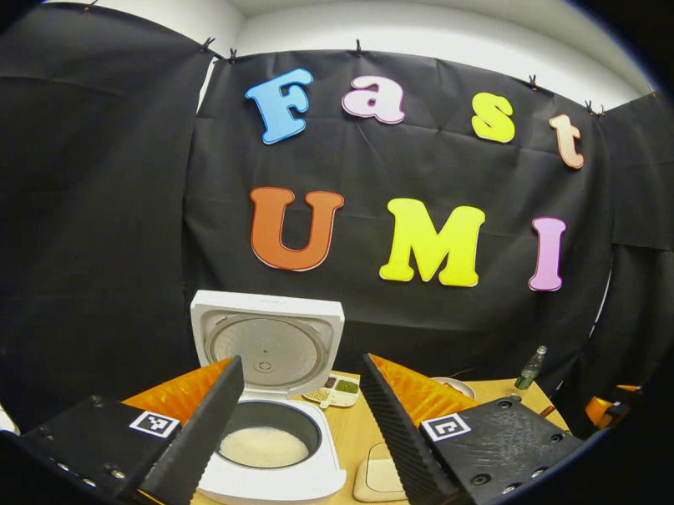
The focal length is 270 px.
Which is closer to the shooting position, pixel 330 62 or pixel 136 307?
pixel 136 307

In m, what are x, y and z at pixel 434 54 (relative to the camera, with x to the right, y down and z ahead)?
(0.426, -0.890, 0.730)

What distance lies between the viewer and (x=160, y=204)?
29.05 inches

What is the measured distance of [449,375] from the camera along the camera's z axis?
2.705 ft

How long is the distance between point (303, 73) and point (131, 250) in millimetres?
941

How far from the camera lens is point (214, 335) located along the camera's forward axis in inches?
14.22

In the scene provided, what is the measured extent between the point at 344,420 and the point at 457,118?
1.086 meters

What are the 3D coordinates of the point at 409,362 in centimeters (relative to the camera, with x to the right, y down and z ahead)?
(26.0, 43.6, 83.5)

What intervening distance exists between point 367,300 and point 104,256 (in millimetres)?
846

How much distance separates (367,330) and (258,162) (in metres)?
0.745

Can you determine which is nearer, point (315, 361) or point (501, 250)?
point (315, 361)

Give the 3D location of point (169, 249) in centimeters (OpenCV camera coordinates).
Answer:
(-57.9, -0.4, 79.2)

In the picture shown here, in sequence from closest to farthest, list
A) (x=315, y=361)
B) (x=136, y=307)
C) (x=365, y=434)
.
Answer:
(x=315, y=361) → (x=365, y=434) → (x=136, y=307)

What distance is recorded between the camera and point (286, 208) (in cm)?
85.2

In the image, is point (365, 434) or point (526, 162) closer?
point (365, 434)

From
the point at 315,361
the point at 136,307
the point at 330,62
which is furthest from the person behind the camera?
the point at 330,62

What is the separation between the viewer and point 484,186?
2.527ft

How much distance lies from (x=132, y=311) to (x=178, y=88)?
36.33 inches

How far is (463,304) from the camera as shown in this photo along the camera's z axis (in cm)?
80.9

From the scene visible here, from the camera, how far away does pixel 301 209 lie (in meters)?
0.849

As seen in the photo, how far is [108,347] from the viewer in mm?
569

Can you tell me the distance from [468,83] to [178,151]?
1.116m

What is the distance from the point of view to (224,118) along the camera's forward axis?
820 millimetres
